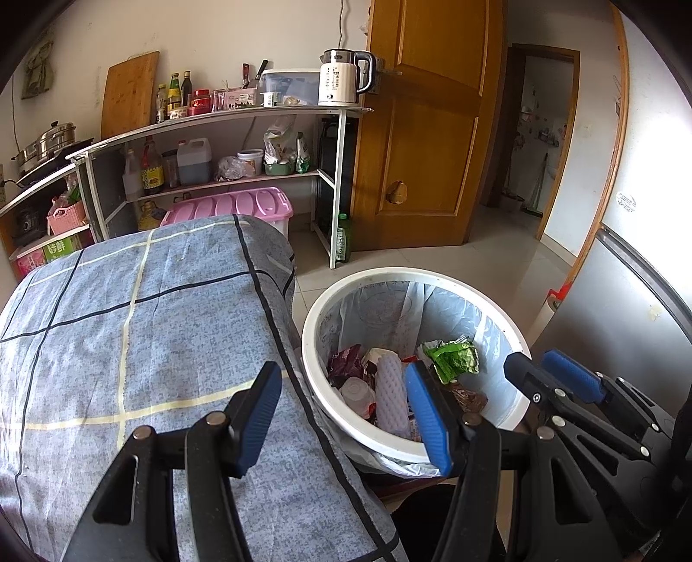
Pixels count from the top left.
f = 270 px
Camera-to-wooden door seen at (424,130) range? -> 41.0 inches
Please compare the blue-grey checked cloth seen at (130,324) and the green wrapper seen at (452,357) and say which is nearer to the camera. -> the blue-grey checked cloth
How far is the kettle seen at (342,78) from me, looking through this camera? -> 27.1 inches
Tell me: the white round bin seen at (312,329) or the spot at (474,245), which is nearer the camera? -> the white round bin seen at (312,329)
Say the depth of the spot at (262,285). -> 11.8 inches
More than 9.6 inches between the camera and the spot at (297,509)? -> no
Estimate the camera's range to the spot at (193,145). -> 36.2 inches
